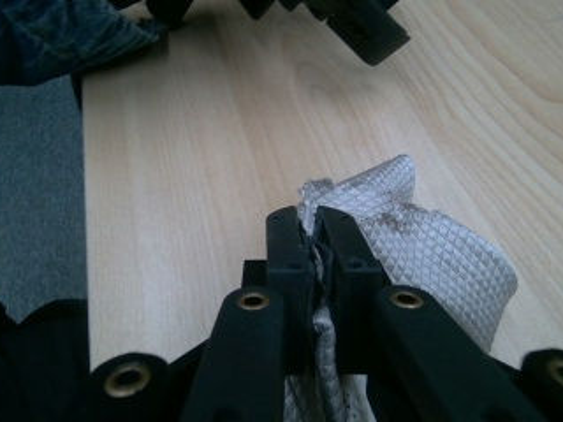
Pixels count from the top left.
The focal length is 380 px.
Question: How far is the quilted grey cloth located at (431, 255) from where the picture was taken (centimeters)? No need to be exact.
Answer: It's roughly 11 cm from the lens.

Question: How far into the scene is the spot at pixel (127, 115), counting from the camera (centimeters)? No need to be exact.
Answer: It's 21 cm away.

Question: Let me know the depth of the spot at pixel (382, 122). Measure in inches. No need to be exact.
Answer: 8 in.

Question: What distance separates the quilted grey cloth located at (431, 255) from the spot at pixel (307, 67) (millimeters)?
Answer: It's about 155 mm.

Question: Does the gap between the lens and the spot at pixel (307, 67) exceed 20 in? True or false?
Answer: false

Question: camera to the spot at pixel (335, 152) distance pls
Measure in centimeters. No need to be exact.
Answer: 19 cm.

